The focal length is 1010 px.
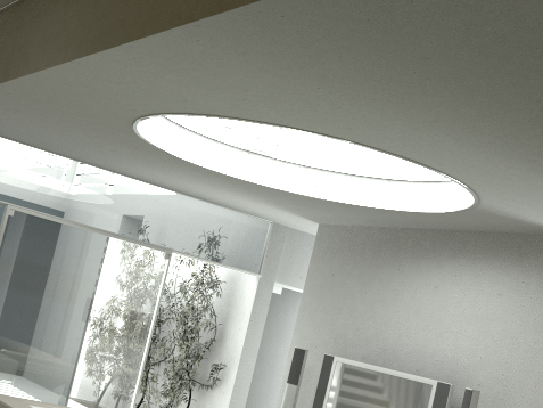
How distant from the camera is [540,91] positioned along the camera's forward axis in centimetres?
434

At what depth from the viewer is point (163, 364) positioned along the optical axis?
11921 mm

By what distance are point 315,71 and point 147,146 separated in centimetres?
334

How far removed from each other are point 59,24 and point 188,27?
174cm

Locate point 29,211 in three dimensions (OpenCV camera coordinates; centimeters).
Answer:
(-226, 7, 926)

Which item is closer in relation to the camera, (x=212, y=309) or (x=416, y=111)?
(x=416, y=111)

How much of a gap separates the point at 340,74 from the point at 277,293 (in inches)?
257

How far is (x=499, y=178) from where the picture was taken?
6173 millimetres

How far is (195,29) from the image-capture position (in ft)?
14.8

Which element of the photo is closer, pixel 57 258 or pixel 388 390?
pixel 388 390

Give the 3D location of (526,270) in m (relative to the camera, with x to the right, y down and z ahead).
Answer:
(1.88, 0.50, 7.77)

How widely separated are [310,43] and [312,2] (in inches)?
20.3

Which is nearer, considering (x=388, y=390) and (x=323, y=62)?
(x=323, y=62)

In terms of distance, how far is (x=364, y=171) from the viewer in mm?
8354

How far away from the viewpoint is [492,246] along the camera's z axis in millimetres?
8122

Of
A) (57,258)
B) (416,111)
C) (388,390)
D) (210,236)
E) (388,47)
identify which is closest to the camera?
(388,47)

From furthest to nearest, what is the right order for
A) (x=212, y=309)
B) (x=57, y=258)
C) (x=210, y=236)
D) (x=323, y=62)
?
(x=212, y=309)
(x=210, y=236)
(x=57, y=258)
(x=323, y=62)

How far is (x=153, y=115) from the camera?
6589 mm

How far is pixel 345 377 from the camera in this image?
8.76m

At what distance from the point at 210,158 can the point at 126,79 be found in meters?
2.52

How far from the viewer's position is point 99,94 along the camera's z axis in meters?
6.33

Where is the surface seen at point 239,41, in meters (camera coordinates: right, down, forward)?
(-0.15, -0.73, 4.55)

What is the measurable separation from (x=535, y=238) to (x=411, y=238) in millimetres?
1354
